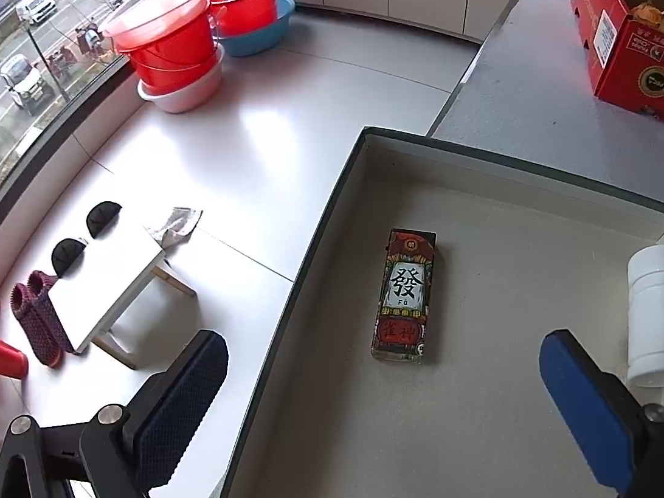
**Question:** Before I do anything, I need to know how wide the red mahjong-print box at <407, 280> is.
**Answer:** 2.3 cm

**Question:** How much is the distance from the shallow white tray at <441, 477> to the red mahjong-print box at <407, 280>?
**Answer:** 9.6 cm

